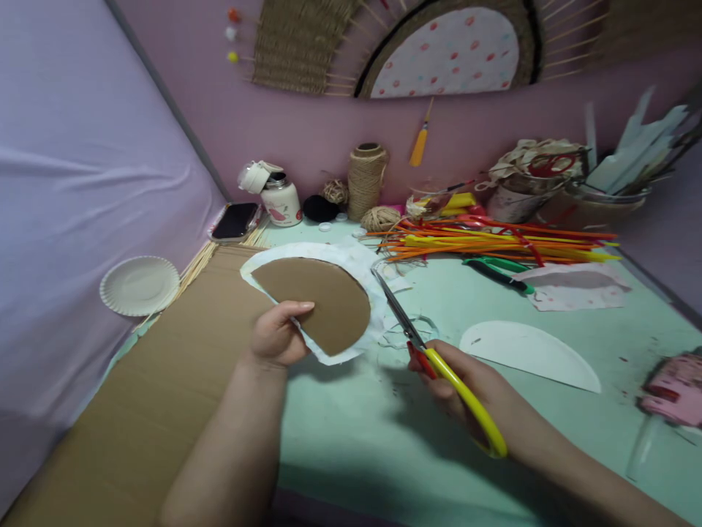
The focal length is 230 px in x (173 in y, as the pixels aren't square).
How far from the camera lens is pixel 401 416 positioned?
0.288 meters

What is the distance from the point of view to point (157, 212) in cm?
35.0

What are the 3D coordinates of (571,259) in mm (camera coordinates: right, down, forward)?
(344, -9, 456)

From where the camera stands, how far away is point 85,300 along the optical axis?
9.80 inches

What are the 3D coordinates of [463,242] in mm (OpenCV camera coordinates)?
(188, -48, 453)

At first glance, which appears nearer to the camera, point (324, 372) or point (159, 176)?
point (324, 372)

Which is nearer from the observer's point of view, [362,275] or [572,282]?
[362,275]

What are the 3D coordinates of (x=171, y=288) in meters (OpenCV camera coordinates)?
(-0.345, 0.063, 0.384)

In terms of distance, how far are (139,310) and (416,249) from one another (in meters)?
0.511

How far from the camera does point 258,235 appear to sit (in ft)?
1.716

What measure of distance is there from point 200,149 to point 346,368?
1.999ft

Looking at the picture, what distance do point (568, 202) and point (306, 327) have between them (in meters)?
0.477

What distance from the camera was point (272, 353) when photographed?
22.3 cm

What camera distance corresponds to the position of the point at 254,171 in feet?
1.385

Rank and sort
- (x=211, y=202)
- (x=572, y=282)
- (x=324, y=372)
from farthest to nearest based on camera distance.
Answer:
1. (x=211, y=202)
2. (x=572, y=282)
3. (x=324, y=372)

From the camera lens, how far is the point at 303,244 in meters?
0.248

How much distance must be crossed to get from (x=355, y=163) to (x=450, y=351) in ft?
1.308

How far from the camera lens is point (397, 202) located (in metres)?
0.556

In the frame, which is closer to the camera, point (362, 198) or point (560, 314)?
point (560, 314)

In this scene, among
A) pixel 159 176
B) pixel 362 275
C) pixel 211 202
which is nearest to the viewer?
pixel 362 275

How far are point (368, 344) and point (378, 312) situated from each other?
0.045m

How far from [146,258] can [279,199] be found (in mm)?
296

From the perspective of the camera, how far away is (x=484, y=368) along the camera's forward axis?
0.225 meters
